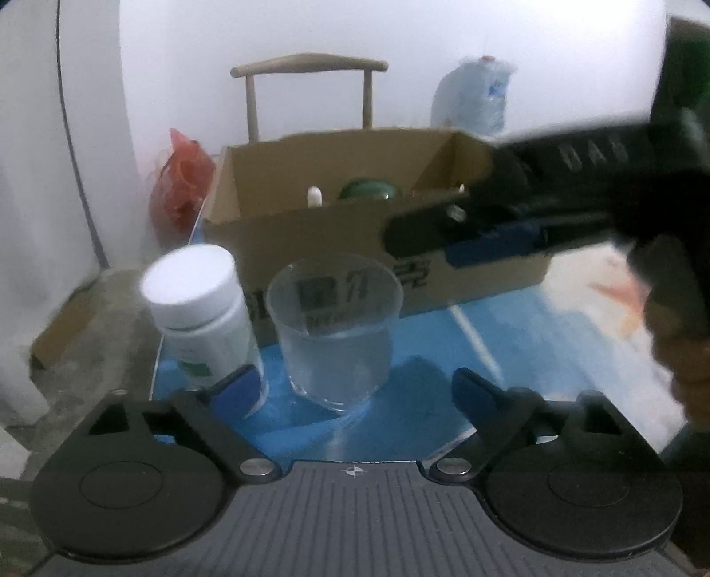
- Along the viewing direction, how far away is the blue table at pixel (435, 350)? Give it in cm.
- 25.3 cm
- Along the viewing direction, how far away is the cardboard box at pixel (310, 231)? Give it in cm.
- 19.0 cm
- Along the viewing direction, how far away is the wooden chair at pixel (308, 66)? Give it in cm.
- 79.4 cm
- Along the viewing direction, how far away is the pale blue bag at pixel (472, 95)? Give it in cm.
- 138.5 cm
- Along the viewing direction, how far away is point (633, 284)? Give it in cm.
- 32.7 cm
- Along the viewing direction, how far away is the red bag at pixel (181, 185)? Give it in cm.
- 100.3 cm
- Tell me the distance from the viewpoint to the white bottle at pixel (199, 312). Give it in cm.
- 13.9 cm
